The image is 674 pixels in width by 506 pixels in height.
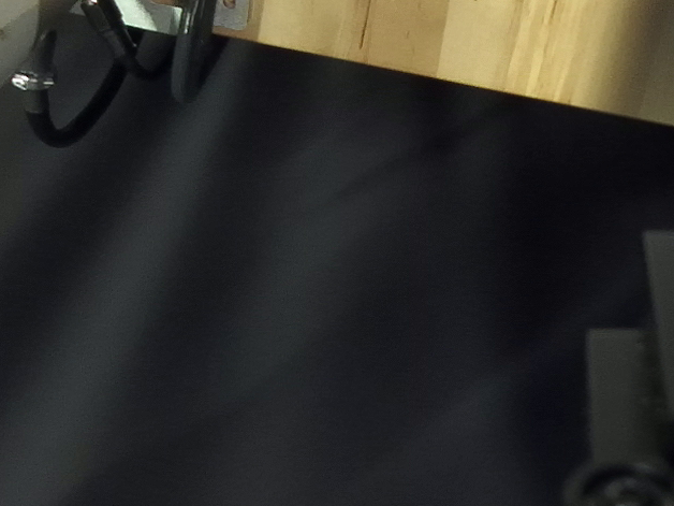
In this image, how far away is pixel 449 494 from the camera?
75.0cm

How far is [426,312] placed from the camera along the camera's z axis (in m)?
0.875

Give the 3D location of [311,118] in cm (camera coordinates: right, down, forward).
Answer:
(-1.9, -12.0, 105.0)

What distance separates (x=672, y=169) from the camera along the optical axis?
1025mm

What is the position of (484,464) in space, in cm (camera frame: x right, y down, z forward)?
(10.0, 14.4, 76.8)

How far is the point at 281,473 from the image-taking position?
0.762 m

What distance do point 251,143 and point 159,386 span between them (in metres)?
0.282

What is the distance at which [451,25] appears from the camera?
566 mm

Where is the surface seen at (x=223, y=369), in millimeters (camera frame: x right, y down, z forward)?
(-76, 82, 829)

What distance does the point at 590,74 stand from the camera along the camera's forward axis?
569 millimetres

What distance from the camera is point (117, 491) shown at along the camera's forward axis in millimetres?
750

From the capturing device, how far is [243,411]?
2.621ft

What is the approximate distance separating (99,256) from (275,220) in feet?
0.445

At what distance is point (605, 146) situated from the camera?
1.045m

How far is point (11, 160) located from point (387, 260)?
1.033 feet

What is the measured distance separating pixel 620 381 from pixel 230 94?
3.190ft
